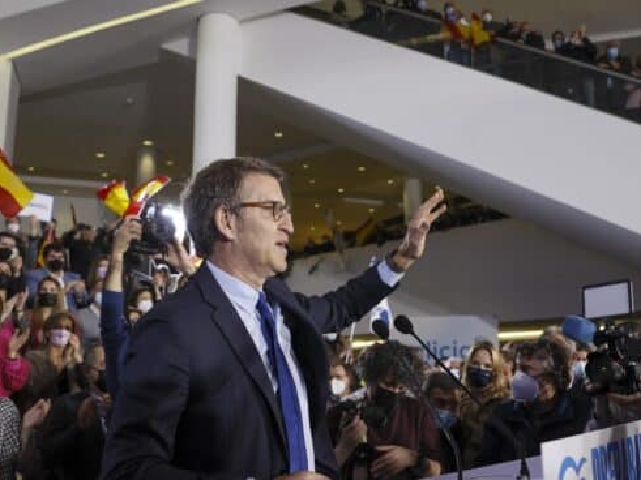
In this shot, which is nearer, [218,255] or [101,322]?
[218,255]

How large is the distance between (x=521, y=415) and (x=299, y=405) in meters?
2.15

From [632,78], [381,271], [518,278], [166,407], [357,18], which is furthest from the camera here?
[518,278]

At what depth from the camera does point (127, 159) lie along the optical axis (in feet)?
64.9

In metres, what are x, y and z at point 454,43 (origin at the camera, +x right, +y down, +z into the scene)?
(1.88, -2.74, 10.99)

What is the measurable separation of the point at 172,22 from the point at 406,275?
6.47 m

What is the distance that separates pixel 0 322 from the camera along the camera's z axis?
16.4 ft

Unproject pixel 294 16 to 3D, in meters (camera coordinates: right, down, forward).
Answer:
(-0.40, -3.40, 11.90)

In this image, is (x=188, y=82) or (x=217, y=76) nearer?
(x=217, y=76)

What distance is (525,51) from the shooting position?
10.4 m

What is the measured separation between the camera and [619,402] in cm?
210

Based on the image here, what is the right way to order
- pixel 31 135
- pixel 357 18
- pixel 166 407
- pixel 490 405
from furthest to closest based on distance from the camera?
pixel 31 135 → pixel 357 18 → pixel 490 405 → pixel 166 407

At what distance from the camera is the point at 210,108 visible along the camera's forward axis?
36.3ft

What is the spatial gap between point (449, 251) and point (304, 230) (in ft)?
38.0

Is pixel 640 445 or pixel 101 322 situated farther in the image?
pixel 101 322

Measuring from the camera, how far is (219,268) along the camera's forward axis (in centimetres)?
173

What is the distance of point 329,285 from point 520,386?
12.5 meters

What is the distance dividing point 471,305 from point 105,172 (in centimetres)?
1137

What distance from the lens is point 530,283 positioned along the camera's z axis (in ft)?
45.0

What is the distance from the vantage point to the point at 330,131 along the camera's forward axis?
12068 mm

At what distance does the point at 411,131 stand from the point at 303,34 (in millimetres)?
2412

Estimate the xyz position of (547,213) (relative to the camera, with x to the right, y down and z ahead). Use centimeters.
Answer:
(303, -36, 1051)

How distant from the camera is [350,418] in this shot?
354 centimetres
